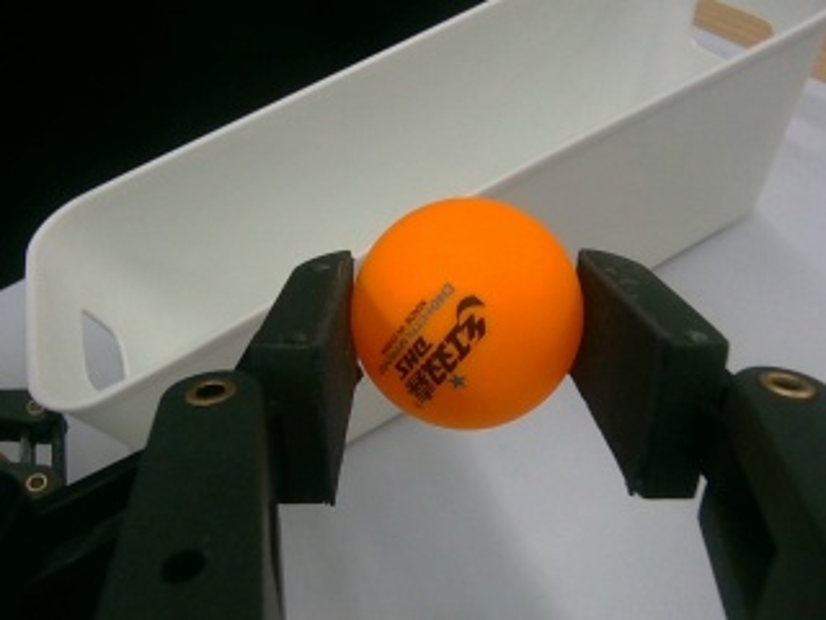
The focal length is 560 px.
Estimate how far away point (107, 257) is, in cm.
21.9
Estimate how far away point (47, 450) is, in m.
0.16
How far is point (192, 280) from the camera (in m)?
0.24
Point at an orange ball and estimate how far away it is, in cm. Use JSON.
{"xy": [465, 303], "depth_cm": 8.8}
